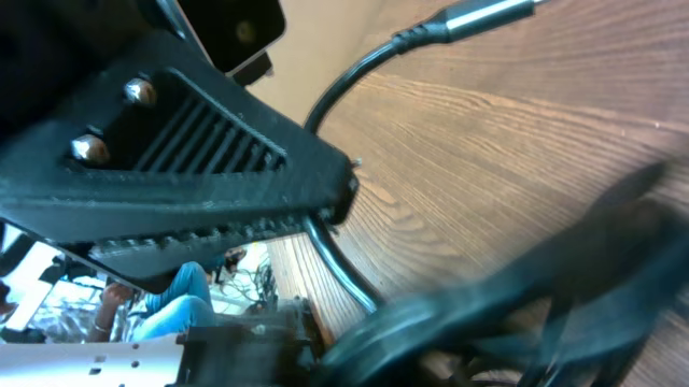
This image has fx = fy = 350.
> what depth is the spot at pixel <226, 169> at
Reply in plain English.
Relative to the camera, the spot at pixel <226, 169> sits at a depth of 9 centimetres.
> what depth is the spot at pixel <420, 248> at
Reply in plain English.
Relative to the camera, the spot at pixel <420, 248> sits at a depth of 38 centimetres.
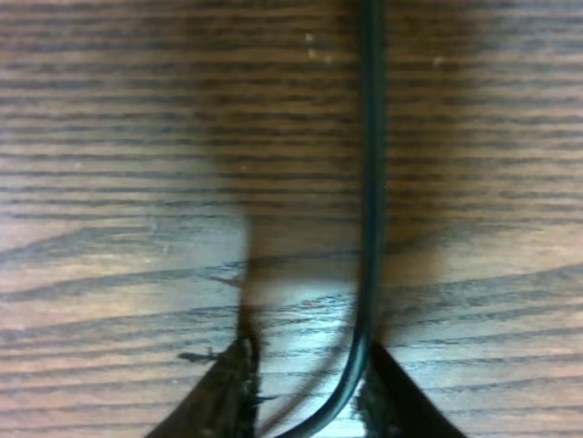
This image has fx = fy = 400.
> what depth is the spot at pixel <327, 251> at
Reply in plain English.
Relative to the camera, the spot at pixel <327, 251> sits at a depth of 8 centimetres.
> what depth is the spot at pixel <12, 257> at
Reply in plain English.
Relative to the camera, the spot at pixel <12, 257> sits at a depth of 9 centimetres.
